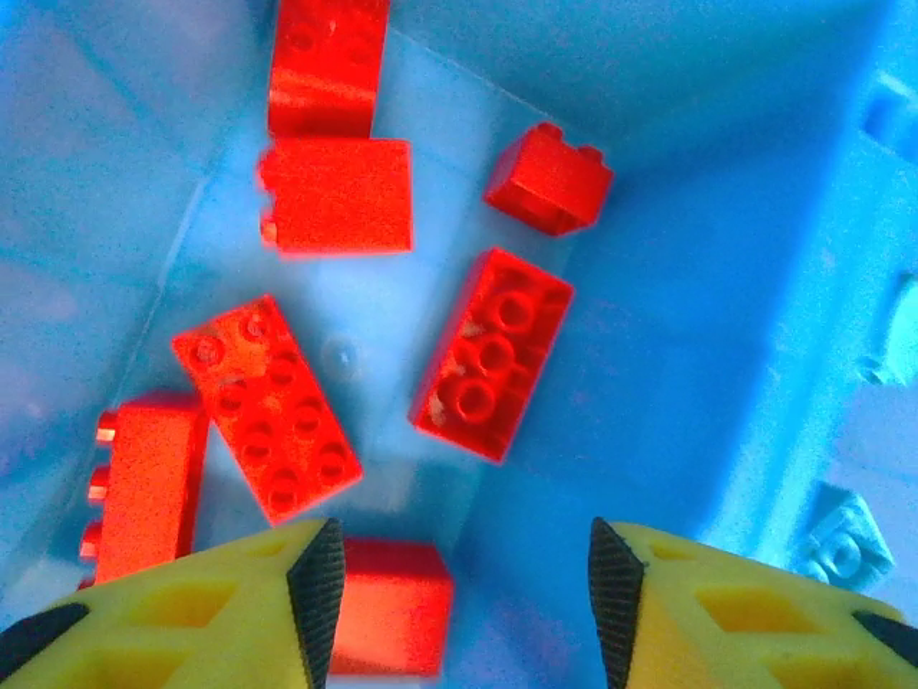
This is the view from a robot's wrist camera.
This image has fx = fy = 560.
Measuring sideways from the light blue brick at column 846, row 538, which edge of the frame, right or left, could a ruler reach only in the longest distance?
Left.

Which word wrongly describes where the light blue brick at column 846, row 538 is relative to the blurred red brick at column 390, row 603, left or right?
Left.

